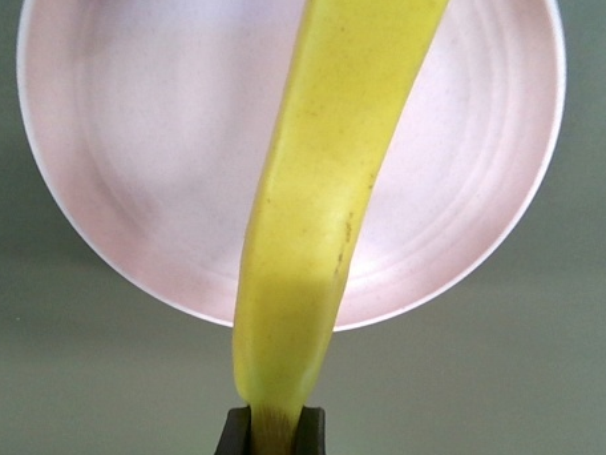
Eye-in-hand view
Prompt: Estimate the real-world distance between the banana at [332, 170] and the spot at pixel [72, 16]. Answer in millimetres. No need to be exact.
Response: 120 millimeters

